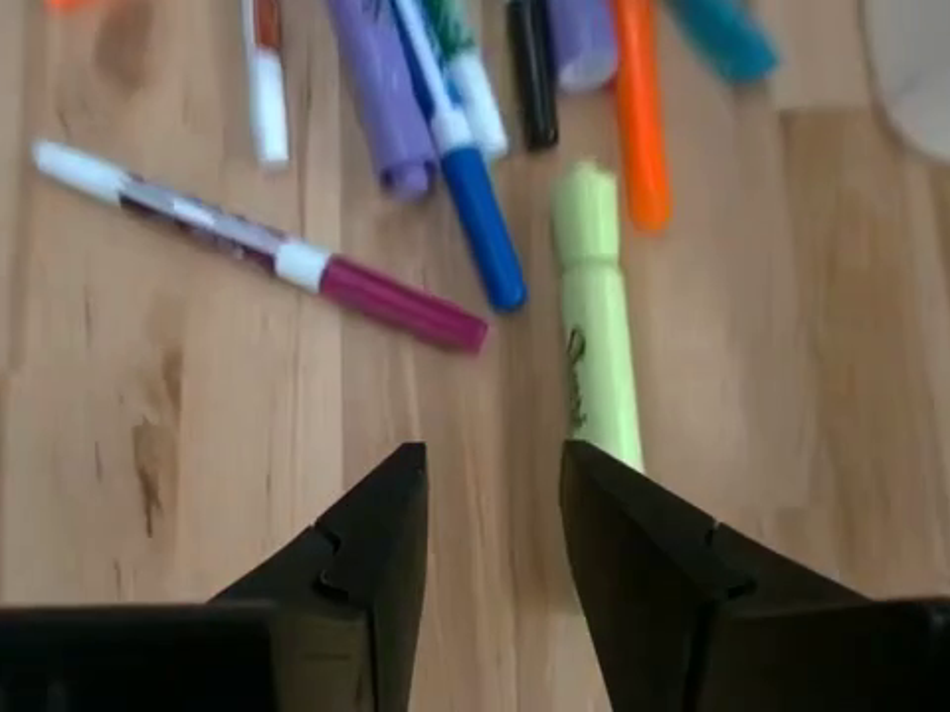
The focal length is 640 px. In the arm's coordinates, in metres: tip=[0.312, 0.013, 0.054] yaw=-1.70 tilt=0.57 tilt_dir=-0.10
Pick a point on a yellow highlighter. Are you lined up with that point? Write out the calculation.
Yellow highlighter: at (594, 335)
Where the gripper would land: (483, 478)
Offset right in the image ~ 0.028 m
Offset up in the image ~ 0.036 m
Image right, in the arm's axes = (cos(yaw), sin(yaw)) = (cos(-1.70), sin(-1.70)) = (-0.129, -0.992)
Image up, in the arm's axes = (-sin(yaw), cos(yaw)) = (0.992, -0.129)
Move = offset right * image right + offset up * image up = 0.028 * (-0.129, -0.992) + 0.036 * (0.992, -0.129) = (0.032, -0.032) m
Target = tip + move = (0.312, 0.013) + (0.032, -0.032) = (0.344, -0.019) m
Distance to move = sqrt(0.032**2 + (-0.032)**2) = 0.045 m
Lined up (within 0.02 m)? 0.045 >= 0.02, so no
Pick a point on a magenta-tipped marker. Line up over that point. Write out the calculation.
Magenta-tipped marker: at (260, 242)
Where the gripper would land: (483, 478)
Offset right in the image ~ -0.061 m
Offset up in the image ~ 0.063 m
Image right, in the arm's axes = (cos(yaw), sin(yaw)) = (cos(-1.70), sin(-1.70)) = (-0.129, -0.992)
Image up, in the arm's axes = (-sin(yaw), cos(yaw)) = (0.992, -0.129)
Move = offset right * image right + offset up * image up = -0.061 * (-0.129, -0.992) + 0.063 * (0.992, -0.129) = (0.070, 0.052) m
Target = tip + move = (0.312, 0.013) + (0.070, 0.052) = (0.382, 0.065) m
Distance to move = sqrt(0.070**2 + 0.052**2) = 0.087 m
Lined up before the move (within 0.02 m)? 0.087 >= 0.02, so no
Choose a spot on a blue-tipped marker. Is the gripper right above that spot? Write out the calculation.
Blue-tipped marker: at (468, 210)
Where the gripper would land: (483, 478)
Offset right in the image ~ -0.004 m
Offset up in the image ~ 0.072 m
Image right, in the arm's axes = (cos(yaw), sin(yaw)) = (cos(-1.70), sin(-1.70)) = (-0.129, -0.992)
Image up, in the arm's axes = (-sin(yaw), cos(yaw)) = (0.992, -0.129)
Move = offset right * image right + offset up * image up = -0.004 * (-0.129, -0.992) + 0.072 * (0.992, -0.129) = (0.072, -0.005) m
Target = tip + move = (0.312, 0.013) + (0.072, -0.005) = (0.384, 0.008) m
Distance to move = sqrt(0.072**2 + (-0.005)**2) = 0.072 m
Lined up (within 0.02 m)? 0.072 >= 0.02, so no
